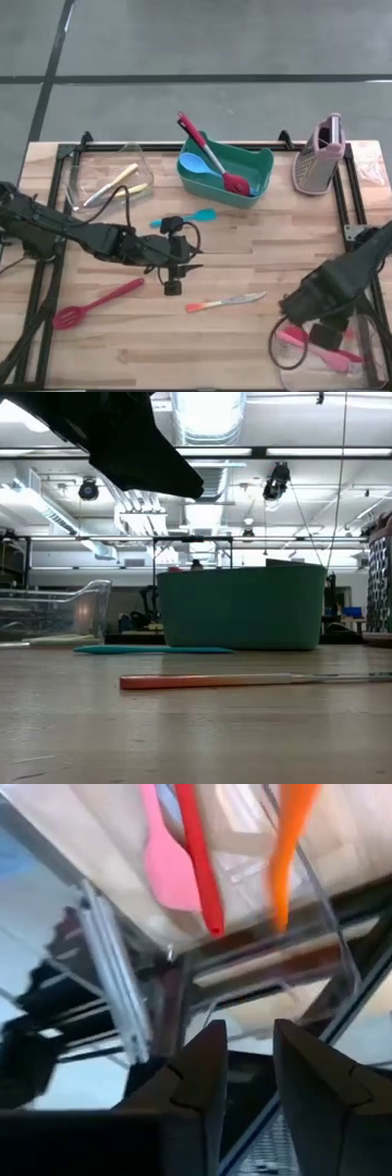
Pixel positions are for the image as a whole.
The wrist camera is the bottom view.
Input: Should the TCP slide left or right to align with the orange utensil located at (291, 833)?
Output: right
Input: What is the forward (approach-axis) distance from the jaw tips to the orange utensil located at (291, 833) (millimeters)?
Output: 158mm
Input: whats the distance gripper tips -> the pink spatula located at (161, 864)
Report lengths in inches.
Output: 7.3in
